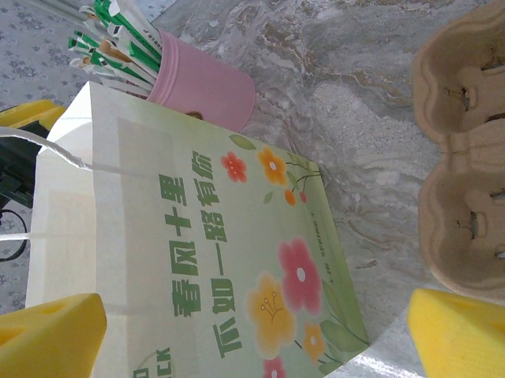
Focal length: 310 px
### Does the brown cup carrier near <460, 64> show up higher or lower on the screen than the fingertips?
higher

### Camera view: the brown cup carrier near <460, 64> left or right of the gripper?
right

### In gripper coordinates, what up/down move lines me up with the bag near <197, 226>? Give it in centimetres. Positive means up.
-3.5

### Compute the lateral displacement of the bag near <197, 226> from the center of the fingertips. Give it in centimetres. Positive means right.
-3.7

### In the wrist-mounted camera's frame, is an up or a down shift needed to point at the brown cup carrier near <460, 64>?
up

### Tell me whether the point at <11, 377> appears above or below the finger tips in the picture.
below

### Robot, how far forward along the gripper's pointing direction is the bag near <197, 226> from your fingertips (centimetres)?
10.0

